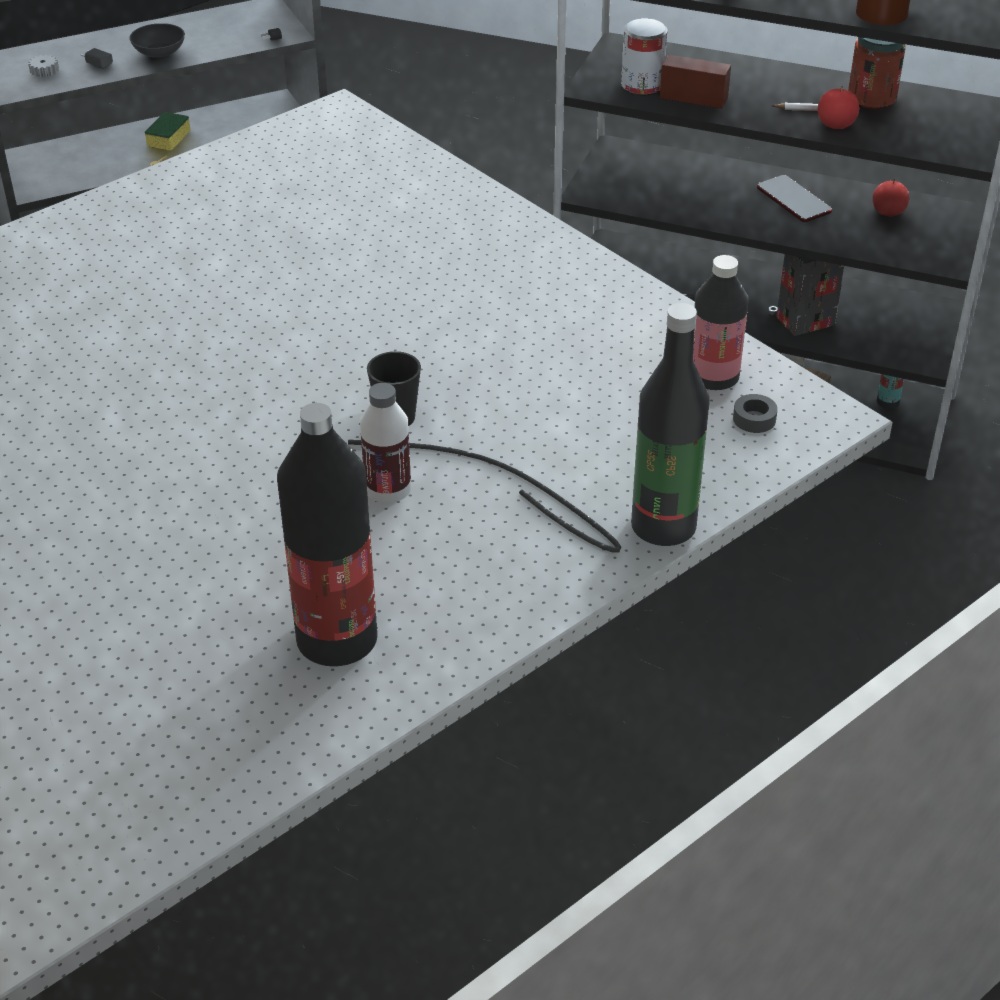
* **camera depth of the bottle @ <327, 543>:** 1.68 metres
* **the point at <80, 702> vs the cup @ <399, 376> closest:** The point at <80, 702>
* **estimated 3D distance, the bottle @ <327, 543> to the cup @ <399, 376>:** 0.47 metres
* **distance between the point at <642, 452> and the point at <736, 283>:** 0.32 metres
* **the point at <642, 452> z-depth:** 1.87 metres
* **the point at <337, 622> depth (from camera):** 1.75 metres
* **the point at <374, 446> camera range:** 1.93 metres
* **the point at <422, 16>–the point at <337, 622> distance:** 3.13 metres
